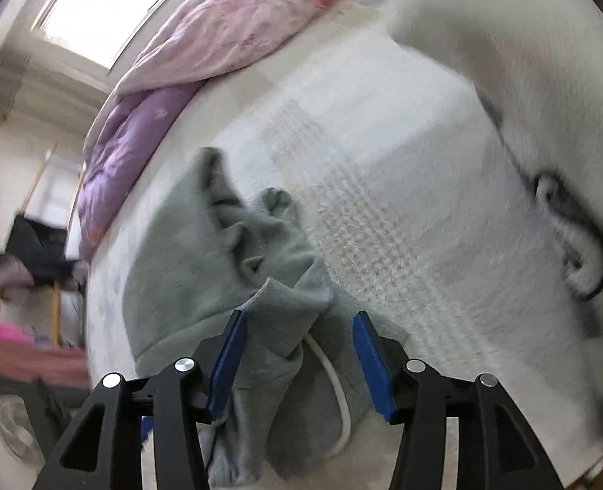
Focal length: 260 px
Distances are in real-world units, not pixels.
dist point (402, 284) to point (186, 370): 6.3 inches.
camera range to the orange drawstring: Not in this picture.
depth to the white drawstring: 6.5 inches.
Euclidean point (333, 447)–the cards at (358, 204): Not found.
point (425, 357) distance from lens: 6.2 inches.
